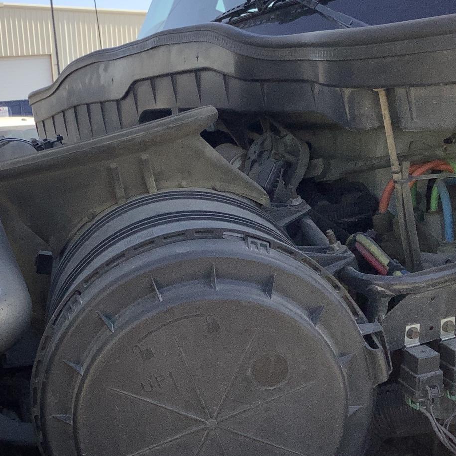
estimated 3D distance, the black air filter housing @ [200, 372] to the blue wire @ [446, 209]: 41.8 cm
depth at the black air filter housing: 99.1 cm
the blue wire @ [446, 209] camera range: 119.0 cm
